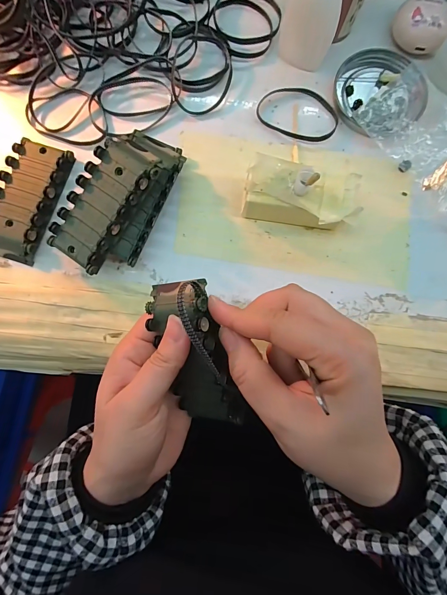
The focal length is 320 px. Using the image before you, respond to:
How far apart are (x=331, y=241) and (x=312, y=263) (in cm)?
2.5

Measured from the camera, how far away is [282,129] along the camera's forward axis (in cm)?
27.6

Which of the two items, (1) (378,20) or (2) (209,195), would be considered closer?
(2) (209,195)

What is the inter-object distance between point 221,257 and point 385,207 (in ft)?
0.478

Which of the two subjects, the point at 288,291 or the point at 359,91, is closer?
the point at 288,291

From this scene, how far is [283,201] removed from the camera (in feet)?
0.762

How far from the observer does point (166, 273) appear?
0.259m

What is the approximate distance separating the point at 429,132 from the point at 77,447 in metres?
0.369

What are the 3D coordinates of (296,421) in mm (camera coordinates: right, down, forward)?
(37, 62, 159)

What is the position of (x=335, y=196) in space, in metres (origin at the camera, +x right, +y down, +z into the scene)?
(0.082, -0.074, 0.233)

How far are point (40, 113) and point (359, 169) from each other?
279 mm

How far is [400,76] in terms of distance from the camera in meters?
0.277

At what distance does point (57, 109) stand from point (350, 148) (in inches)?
10.05

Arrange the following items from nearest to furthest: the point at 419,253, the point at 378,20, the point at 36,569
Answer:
1. the point at 36,569
2. the point at 419,253
3. the point at 378,20

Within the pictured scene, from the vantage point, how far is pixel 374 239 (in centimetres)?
26.4

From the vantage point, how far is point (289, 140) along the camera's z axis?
0.274 m

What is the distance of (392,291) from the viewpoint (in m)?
0.259

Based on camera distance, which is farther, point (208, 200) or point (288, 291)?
point (208, 200)

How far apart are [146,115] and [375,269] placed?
237 millimetres

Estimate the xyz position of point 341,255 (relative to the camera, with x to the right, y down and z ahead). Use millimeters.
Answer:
(97, -35, 261)

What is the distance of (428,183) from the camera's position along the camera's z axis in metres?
0.263

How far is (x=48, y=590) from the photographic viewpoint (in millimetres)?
222

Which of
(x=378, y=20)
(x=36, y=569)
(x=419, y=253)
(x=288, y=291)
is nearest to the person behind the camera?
(x=288, y=291)
